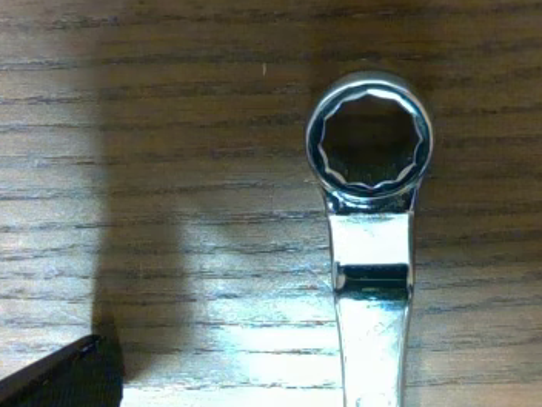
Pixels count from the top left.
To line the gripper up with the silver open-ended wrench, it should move 0.2 in to the right and 1.7 in up.
